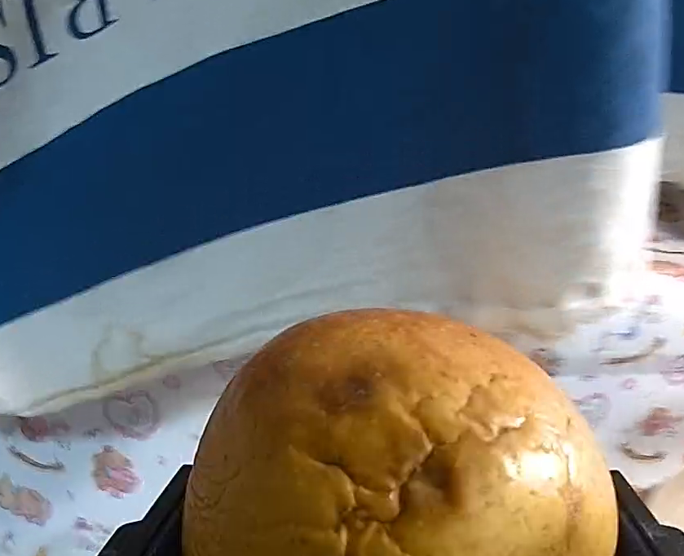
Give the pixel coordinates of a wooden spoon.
I'd need a view that shows the wooden spoon, and this one doesn't.
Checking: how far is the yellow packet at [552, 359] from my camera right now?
This photo doesn't show any yellow packet.
